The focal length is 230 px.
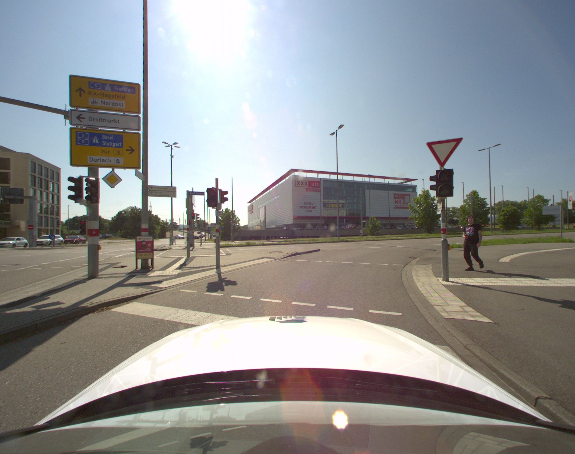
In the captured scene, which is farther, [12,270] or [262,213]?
[262,213]

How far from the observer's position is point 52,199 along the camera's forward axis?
225 feet

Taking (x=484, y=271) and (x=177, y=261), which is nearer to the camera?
(x=484, y=271)

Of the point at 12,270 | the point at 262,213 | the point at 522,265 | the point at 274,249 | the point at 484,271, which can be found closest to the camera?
the point at 484,271

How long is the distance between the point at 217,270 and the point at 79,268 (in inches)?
236

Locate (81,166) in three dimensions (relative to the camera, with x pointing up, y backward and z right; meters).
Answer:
(1.87, -7.17, -6.50)

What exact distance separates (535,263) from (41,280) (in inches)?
633

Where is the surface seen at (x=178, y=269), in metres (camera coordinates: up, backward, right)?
(-1.57, -8.50, -4.08)

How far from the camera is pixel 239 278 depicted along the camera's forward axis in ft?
23.2

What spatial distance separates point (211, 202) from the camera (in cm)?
883

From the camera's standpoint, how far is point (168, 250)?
18971mm

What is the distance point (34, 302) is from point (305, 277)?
6.16 metres

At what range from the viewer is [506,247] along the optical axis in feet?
42.1

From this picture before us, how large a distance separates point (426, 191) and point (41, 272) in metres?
61.6

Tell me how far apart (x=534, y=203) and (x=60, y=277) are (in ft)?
319

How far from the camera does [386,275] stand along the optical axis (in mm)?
7346

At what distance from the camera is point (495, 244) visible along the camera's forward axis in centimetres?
1507

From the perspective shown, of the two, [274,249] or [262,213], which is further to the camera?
[262,213]

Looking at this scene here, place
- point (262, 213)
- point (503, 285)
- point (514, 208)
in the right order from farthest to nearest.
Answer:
point (514, 208)
point (262, 213)
point (503, 285)

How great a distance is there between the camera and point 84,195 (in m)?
7.19

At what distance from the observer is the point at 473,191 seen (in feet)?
191

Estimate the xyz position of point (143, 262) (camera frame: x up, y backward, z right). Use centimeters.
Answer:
(-160, -1024, -650)

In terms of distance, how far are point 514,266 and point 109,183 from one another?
1335cm
